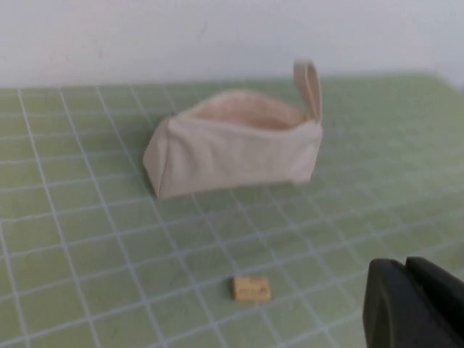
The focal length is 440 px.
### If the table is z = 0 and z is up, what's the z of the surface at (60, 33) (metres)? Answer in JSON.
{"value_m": 0.068}

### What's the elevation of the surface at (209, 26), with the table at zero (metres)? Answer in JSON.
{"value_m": 0.085}

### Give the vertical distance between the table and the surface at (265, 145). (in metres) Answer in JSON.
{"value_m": 0.090}

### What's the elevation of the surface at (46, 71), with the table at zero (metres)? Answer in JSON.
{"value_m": 0.015}

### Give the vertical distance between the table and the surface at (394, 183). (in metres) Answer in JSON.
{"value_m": 0.000}

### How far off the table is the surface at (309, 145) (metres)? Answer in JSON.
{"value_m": 0.079}

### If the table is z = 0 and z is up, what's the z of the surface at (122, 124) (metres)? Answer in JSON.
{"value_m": 0.000}

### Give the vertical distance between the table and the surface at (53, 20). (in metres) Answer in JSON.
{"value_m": 0.084}

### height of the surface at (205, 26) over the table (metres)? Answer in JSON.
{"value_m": 0.085}

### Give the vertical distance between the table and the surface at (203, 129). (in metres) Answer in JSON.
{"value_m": 0.095}

